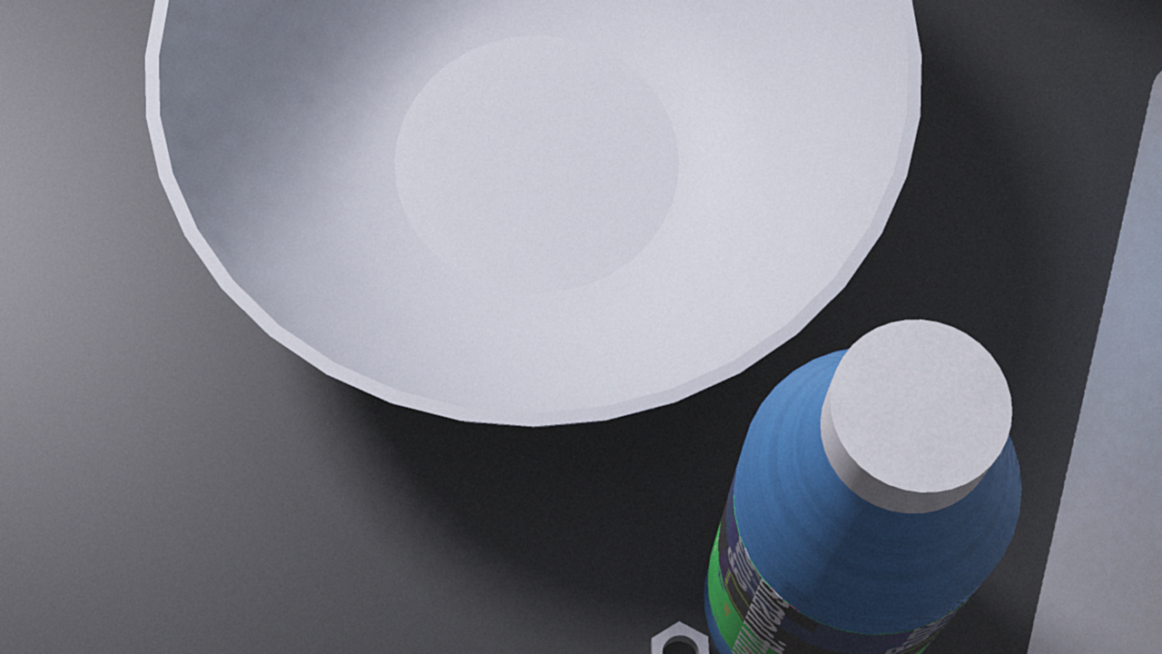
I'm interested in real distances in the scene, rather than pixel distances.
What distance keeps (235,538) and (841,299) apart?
6.21 inches

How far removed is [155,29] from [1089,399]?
23.7 centimetres

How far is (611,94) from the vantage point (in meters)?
0.499

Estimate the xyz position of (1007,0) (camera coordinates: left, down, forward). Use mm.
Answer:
(-112, -86, 514)

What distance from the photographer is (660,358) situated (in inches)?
17.87

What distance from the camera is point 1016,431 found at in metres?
0.472

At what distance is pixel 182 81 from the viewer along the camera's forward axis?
450mm

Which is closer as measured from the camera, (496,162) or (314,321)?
(314,321)

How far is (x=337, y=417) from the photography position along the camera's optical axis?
0.472 metres

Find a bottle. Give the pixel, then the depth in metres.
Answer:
[867, 499], 0.330 metres

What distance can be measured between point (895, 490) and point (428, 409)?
124 mm

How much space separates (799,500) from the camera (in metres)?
0.347

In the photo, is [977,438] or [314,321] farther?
[314,321]

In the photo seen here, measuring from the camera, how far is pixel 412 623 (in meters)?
0.455

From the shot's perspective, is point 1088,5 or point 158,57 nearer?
point 158,57

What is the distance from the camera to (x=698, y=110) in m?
0.496

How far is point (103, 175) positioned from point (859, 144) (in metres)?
0.189

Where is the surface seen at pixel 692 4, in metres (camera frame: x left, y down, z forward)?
(-0.028, -0.082, 0.498)
